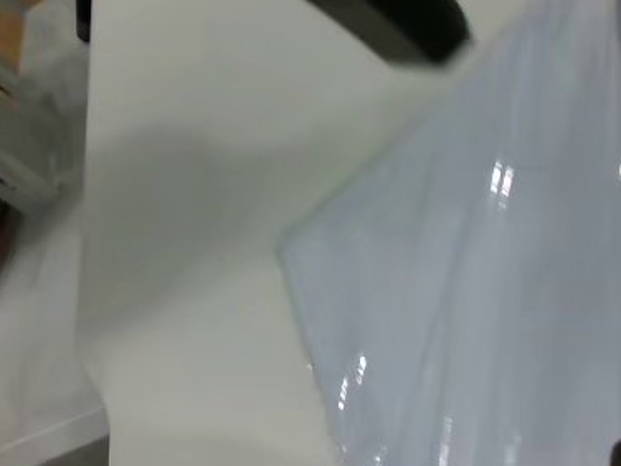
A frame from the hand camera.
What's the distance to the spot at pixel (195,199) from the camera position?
45.9 cm
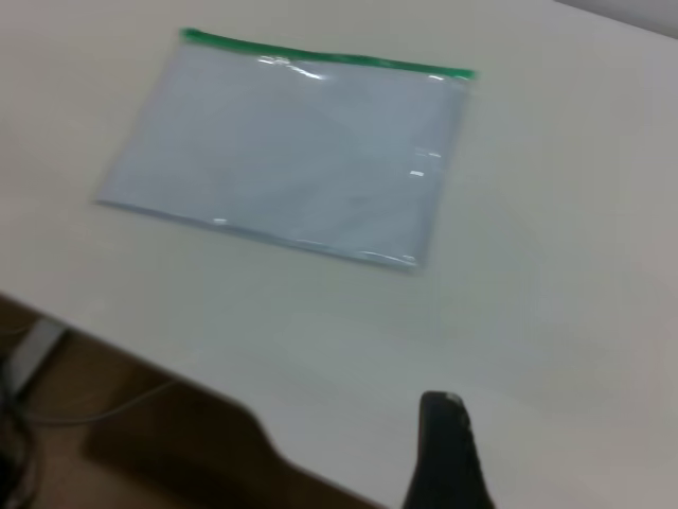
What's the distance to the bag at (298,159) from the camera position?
62.1 cm
